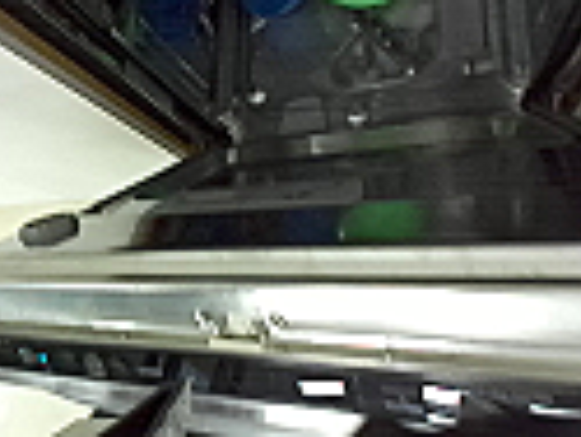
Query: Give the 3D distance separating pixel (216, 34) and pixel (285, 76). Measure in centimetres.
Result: It comes to 15.4 centimetres.
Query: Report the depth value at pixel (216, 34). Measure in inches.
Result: The camera is 31.0 inches from pixel (216, 34).
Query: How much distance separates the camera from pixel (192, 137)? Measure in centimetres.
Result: 78.5 centimetres or so.
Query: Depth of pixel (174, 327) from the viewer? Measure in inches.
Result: Around 11.1 inches.
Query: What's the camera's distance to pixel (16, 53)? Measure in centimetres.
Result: Approximately 47.3 centimetres.
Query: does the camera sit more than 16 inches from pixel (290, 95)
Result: Yes
